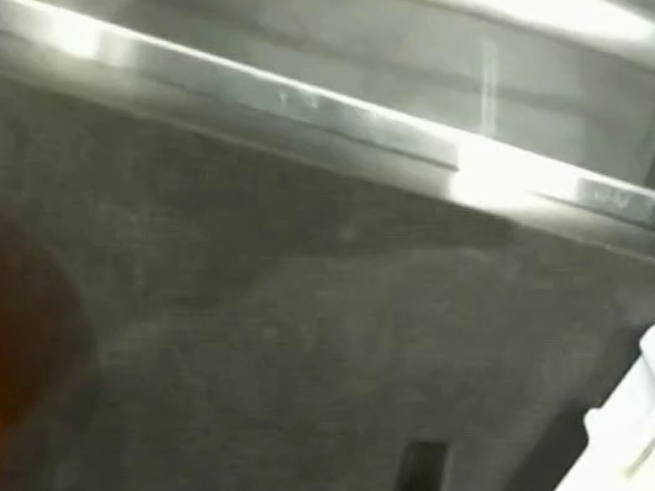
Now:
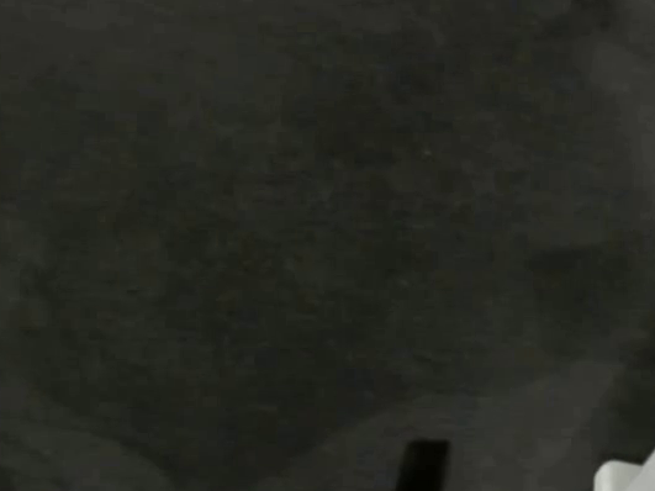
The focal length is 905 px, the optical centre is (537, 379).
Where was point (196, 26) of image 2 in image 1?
[245, 443]
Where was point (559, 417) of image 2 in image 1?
out of view
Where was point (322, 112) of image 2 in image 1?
[300, 478]
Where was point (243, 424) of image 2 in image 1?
out of view
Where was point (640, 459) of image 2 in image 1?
out of view
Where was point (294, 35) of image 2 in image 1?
[292, 447]
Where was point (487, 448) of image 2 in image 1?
out of view
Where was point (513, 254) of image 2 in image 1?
out of view
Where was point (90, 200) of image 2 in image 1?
out of view
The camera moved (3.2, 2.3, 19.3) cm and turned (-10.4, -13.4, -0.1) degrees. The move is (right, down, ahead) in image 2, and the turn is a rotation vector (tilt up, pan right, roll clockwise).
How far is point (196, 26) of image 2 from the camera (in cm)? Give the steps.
Same point in image 1: (245, 443)
Lens distortion: small
Corrected for the turn = (245, 443) rotated by (10.4, 13.4, 0.1) degrees = (466, 278)
Disparity in x = 466 − 196 = 270 px
Pixels from centre = 466 − 537 = -71 px
Depth = (focal length × move right − pixels from centre × move ahead) / disparity = (905 × 3.2 − (-71) × 19.3) / 270 = (2896 − (-1370.3)) / 270 = 4266.3 / 270 = 15.8 cm
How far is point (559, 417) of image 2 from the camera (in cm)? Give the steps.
Same point in image 1: out of view, so can't triangulate
Depth ≈ 21.8 cm
